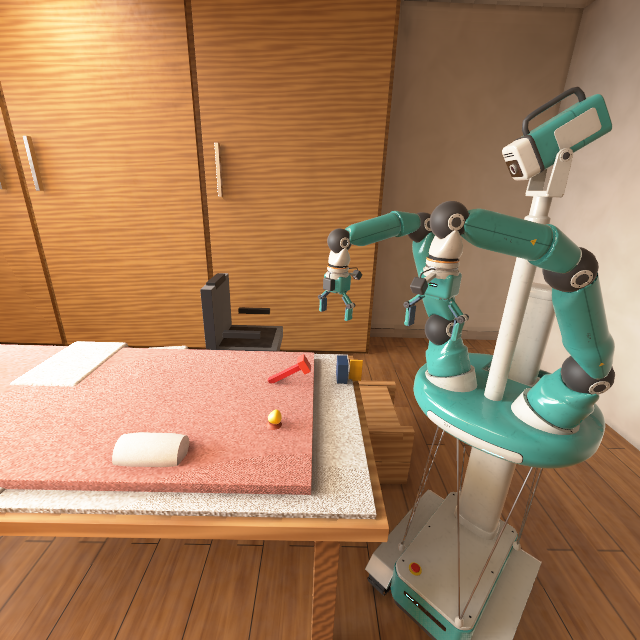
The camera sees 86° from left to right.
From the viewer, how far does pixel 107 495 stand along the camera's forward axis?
90.8 centimetres

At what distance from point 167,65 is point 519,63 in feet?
9.545

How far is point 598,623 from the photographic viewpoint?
1.323m

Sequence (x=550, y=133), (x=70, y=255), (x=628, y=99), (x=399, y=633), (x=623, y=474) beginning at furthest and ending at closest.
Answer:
(x=70, y=255) > (x=628, y=99) > (x=623, y=474) > (x=399, y=633) > (x=550, y=133)

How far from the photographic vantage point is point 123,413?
117.8 cm

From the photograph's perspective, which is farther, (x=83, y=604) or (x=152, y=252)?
(x=152, y=252)

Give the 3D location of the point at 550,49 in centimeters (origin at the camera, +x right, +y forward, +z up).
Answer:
(197.2, 292.3, 231.4)

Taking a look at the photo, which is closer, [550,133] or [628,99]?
[550,133]

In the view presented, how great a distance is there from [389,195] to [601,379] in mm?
2858

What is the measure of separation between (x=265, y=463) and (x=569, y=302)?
85.9 centimetres

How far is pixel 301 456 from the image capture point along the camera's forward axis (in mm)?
1016

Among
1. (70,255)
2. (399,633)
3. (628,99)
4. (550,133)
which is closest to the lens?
(550,133)

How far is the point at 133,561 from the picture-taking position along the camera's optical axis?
148.4 centimetres

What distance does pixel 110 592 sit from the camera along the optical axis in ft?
4.493

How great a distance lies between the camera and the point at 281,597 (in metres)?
1.372

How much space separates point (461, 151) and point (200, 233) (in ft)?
8.255

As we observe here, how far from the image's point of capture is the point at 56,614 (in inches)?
50.96

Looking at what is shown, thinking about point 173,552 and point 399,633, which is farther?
point 173,552

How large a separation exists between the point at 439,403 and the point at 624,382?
2.194m

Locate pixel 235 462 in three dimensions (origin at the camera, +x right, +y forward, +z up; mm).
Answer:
(-244, 985, -411)

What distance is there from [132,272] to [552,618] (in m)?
3.529

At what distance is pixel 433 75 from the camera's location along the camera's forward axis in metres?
2.986

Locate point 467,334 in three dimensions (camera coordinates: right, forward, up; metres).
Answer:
(1.661, 3.849, -0.163)
